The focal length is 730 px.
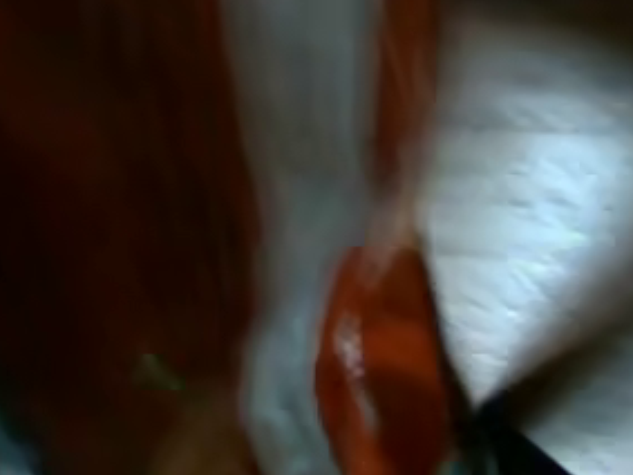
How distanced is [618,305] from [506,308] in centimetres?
1.2

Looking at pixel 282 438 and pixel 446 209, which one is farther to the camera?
pixel 282 438

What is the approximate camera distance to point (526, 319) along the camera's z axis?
80 millimetres

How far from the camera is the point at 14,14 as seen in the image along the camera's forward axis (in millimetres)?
69

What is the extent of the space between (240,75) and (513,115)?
27 millimetres

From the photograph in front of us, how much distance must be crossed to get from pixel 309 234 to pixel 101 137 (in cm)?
2.5

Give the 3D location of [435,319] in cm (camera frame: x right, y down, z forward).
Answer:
(1.4, 0.9, 8.6)

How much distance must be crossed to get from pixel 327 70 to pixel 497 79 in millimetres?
16

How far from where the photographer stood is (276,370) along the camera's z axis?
91 mm

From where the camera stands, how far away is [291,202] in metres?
0.080

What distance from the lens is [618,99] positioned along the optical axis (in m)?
0.060

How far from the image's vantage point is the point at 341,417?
0.096m

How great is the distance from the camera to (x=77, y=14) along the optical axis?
69mm

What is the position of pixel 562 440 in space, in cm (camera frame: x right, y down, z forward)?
(3.0, 2.5, 9.1)

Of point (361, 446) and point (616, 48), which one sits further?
point (361, 446)

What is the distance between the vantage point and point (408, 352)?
0.293 ft

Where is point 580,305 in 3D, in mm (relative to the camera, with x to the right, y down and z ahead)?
(27, 7, 76)

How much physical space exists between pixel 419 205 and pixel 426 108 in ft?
0.039

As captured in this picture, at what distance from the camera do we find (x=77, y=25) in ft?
0.228

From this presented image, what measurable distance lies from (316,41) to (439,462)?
6.0 cm

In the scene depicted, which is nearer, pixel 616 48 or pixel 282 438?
pixel 616 48
